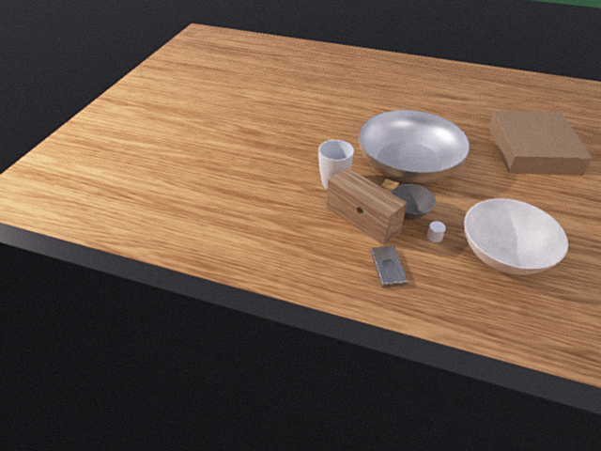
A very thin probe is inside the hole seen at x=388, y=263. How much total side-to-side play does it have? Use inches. 0.9 inches
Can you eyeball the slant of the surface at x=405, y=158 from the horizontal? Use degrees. 0 deg
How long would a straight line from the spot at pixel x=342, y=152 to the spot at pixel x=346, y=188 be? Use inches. 5.6 inches
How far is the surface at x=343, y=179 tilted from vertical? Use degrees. 90 deg
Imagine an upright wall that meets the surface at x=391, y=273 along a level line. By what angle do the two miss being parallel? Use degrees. 89 deg
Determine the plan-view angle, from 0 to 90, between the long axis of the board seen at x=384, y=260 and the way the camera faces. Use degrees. 8 deg
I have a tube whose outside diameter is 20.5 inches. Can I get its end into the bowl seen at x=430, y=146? no
